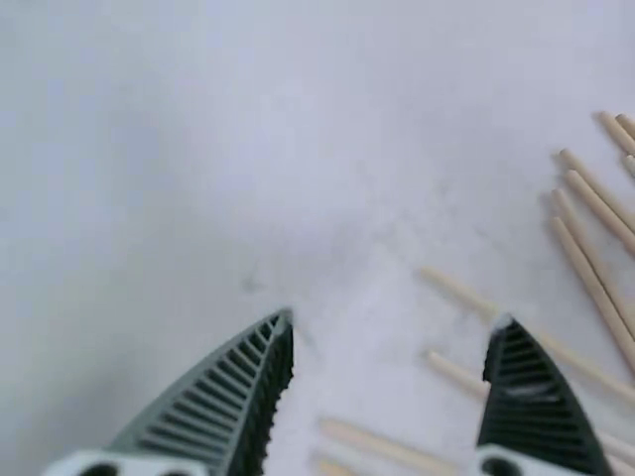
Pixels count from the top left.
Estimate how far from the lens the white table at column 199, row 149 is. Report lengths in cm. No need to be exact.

22 centimeters

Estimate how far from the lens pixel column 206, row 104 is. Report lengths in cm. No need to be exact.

23 centimeters

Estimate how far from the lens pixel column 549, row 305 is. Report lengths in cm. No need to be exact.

20 centimeters

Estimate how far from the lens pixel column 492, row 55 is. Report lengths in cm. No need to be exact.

24 centimeters

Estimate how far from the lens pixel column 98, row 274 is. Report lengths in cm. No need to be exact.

20 centimeters

